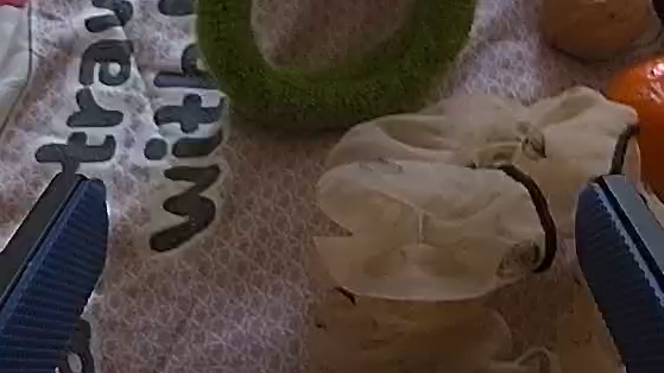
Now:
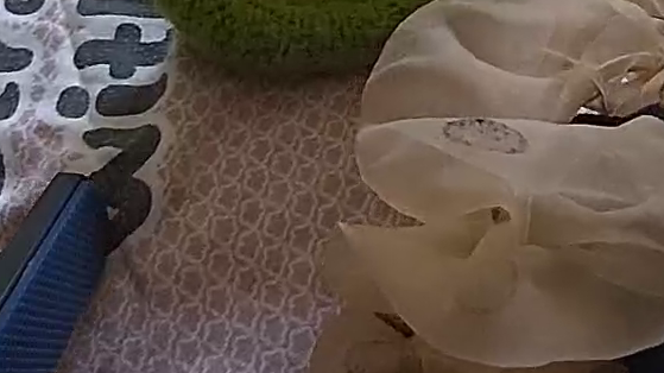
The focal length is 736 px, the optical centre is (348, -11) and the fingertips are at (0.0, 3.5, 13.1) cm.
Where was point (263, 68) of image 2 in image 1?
[289, 125]
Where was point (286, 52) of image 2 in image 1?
[305, 115]
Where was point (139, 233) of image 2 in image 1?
[204, 234]
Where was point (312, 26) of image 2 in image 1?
[323, 98]
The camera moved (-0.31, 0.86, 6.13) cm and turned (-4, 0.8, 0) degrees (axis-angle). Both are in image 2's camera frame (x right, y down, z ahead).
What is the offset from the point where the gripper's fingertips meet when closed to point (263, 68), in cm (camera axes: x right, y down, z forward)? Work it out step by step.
Same point in image 1: (289, 125)
Lens distortion: small
Without the rotation = (289, 125) rotated by (4, -0.8, 0) degrees = (279, 73)
Shift in x = 279 - 263 = 16 px
Pixels from centre = 279 - 348 = -69 px
Depth = (focal length * move right - pixels from centre * move ahead) / shift = (736 * (-0.31) - (-69) * 6.13) / 16 = (-228.16 - (-422.97)) / 16 = 194.81 / 16 = 12.2 cm
Right of the camera = (x - centre x) * depth / focal length = (263 - 348) * 12.2 / 736 = -1.4 cm
Down from the camera = (y - centre y) * depth / focal length = (68 - (-11)) * 12.2 / 736 = 1.3 cm
From the fingertips = (right, down, depth) - fingertips = (-1.4, 1.3, 12.2) - (0.0, 3.5, 13.1) = (-1.4, -2.2, -0.9) cm
Between the fingers? no
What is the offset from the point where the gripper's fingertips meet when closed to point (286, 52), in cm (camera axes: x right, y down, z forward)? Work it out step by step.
Same point in image 1: (305, 115)
Lens distortion: too large to triangulate
Depth: about 13.0 cm
Right of the camera = (x - centre x) * depth / focal length = (286 - 348) * 13.0 / 736 = -1.1 cm
Down from the camera = (y - centre y) * depth / focal length = (52 - (-11)) * 13.0 / 736 = 1.1 cm
From the fingertips = (right, down, depth) - fingertips = (-1.1, 1.1, 13.0) - (0.0, 3.5, 13.1) = (-1.1, -2.4, -0.1) cm
Between the fingers? no
